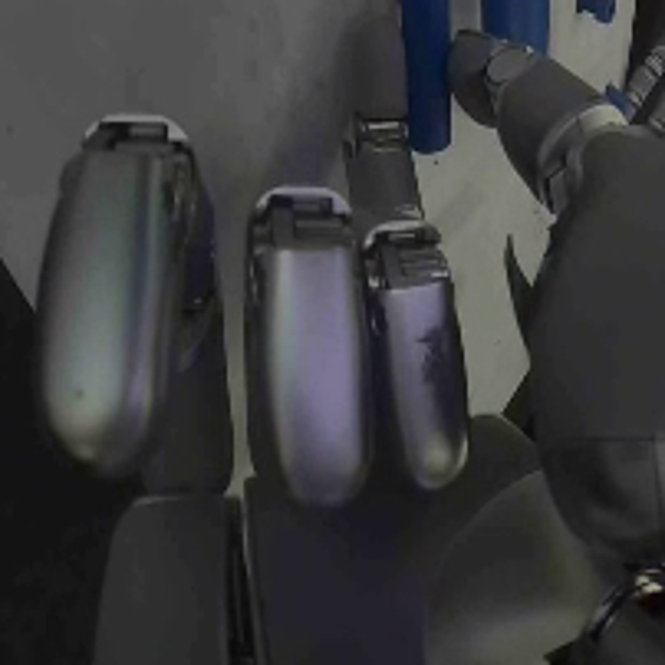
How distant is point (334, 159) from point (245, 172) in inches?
1.25

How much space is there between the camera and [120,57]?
3.58 inches

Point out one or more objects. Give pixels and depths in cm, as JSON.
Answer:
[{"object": "blue block", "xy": [426, 34], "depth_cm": 11.6}]

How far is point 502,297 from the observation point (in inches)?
10.31

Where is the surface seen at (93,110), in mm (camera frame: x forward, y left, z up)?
(93, 57, 36)

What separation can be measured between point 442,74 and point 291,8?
5.0 centimetres

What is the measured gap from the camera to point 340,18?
0.387ft

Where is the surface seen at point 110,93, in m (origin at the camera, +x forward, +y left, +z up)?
(0.094, 0.054, 0.039)

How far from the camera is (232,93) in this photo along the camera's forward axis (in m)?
0.111

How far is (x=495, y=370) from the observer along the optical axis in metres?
0.305

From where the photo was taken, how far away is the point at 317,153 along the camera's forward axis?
0.445 ft

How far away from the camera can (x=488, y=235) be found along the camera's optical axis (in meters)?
0.222

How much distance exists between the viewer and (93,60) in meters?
0.088
